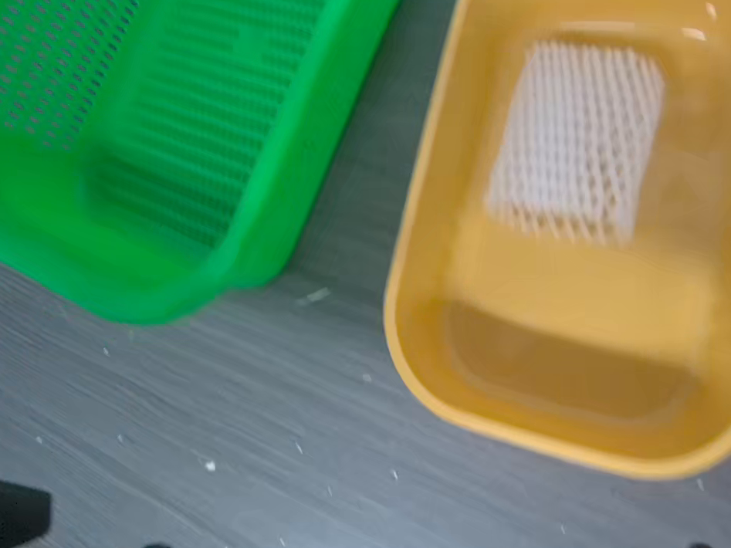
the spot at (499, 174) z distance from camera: 0.266 m
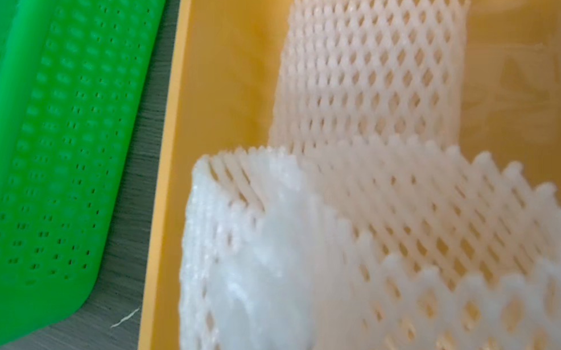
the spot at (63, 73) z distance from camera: 0.173 m
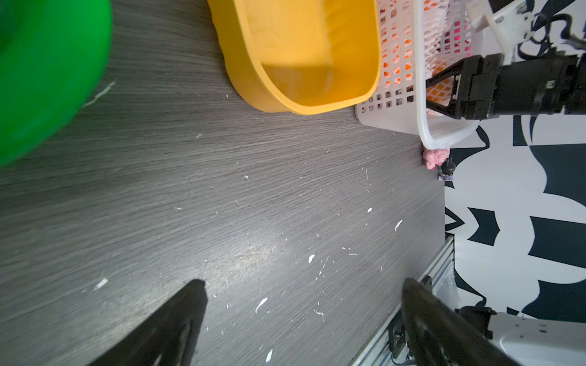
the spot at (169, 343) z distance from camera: 0.075 m
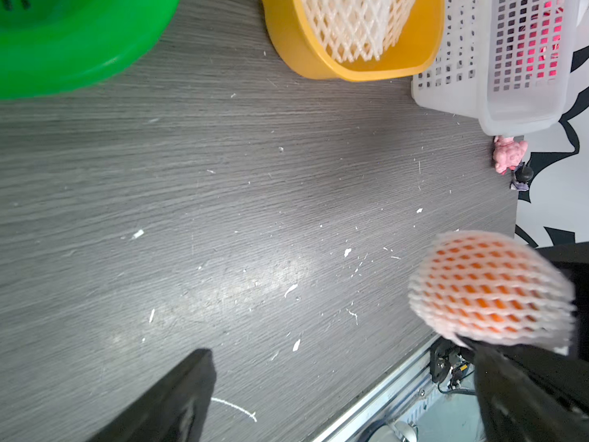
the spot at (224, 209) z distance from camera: 0.224 m
